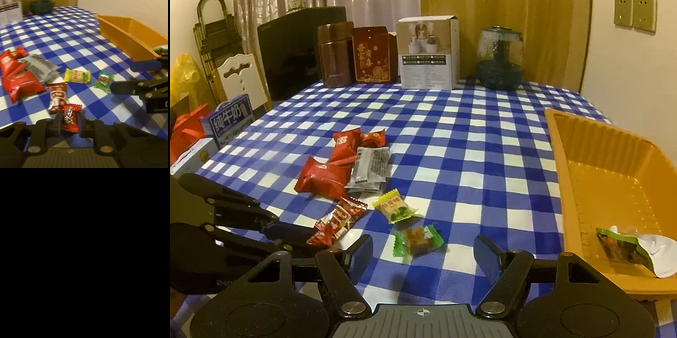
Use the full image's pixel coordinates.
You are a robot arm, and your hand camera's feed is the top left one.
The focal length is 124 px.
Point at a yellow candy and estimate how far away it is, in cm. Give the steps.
Position in the image: (77, 75)
Edge pixels: (64, 75), (90, 78)
Size in pixels = sqrt((90 - 64)^2 + (78 - 75)^2) = 26 px
Real size: about 4.8 cm
Distance from the camera = focal length * real size / size in pixels = 124 * 4.8 / 26 = 22.9 cm
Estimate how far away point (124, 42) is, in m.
0.293
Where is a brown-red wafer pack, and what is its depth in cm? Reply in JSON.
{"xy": [57, 96], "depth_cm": 18.7}
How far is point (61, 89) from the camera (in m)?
0.200
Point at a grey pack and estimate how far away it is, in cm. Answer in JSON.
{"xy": [38, 68], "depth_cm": 21.7}
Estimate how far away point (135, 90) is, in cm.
13.1
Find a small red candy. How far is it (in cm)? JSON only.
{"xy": [70, 117], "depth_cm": 14.9}
